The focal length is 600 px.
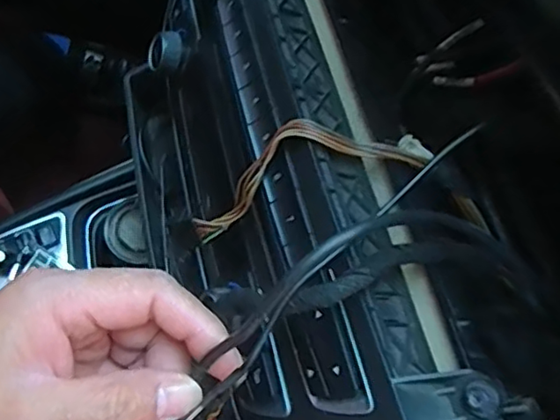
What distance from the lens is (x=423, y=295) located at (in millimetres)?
251

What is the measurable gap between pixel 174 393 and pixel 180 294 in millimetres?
36

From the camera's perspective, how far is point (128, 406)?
205 millimetres

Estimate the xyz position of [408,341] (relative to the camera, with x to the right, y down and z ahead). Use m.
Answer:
(0.046, 0.049, 0.235)

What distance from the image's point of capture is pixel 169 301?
0.707ft

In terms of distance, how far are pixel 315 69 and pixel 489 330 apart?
136 millimetres

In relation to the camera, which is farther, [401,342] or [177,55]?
[177,55]

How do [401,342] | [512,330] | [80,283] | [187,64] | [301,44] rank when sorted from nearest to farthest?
[80,283], [401,342], [512,330], [301,44], [187,64]

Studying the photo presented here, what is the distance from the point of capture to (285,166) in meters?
0.265

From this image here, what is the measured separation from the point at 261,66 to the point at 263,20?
2.5 centimetres

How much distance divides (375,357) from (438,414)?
2.8 cm

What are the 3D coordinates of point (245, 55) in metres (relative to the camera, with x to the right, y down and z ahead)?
(-0.018, -0.075, 0.296)

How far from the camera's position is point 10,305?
202mm

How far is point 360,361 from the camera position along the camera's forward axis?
225mm

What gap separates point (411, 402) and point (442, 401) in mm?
15

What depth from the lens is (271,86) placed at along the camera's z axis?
280mm

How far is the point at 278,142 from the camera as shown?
262 millimetres

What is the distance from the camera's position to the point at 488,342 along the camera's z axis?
0.264 m

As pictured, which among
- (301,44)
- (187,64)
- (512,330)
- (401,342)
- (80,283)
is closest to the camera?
(80,283)

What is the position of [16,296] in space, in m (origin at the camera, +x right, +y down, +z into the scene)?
(-0.094, 0.031, 0.204)

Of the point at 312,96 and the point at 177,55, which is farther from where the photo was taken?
the point at 177,55

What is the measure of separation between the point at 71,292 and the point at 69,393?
0.114 feet
